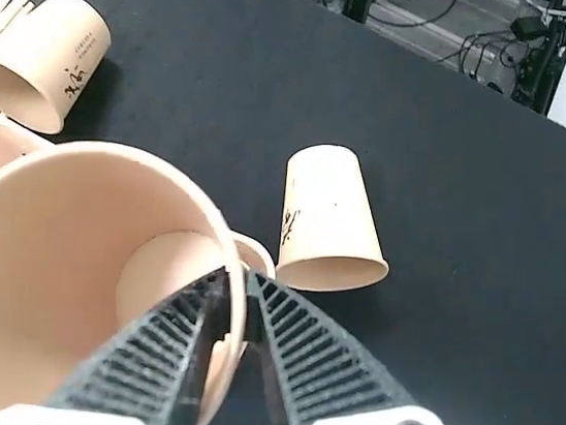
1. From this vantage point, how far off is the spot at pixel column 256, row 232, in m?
0.356 m
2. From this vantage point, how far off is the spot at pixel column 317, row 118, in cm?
39.3 cm
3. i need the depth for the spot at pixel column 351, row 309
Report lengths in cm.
34.8 cm
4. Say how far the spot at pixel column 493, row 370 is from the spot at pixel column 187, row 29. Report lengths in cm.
36.4 cm
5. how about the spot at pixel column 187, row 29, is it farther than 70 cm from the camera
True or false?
False
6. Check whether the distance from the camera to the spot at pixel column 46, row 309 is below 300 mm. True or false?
True
